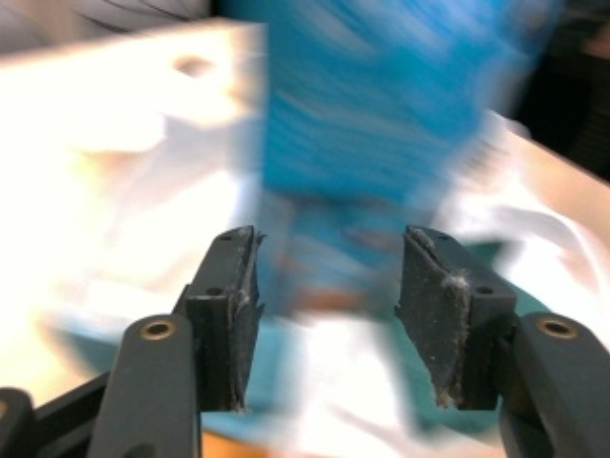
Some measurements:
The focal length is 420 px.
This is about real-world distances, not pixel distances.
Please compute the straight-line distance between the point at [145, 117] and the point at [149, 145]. approximately 4.3 cm
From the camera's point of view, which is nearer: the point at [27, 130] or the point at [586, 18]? the point at [586, 18]
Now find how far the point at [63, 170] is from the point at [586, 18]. approximately 38.7 cm
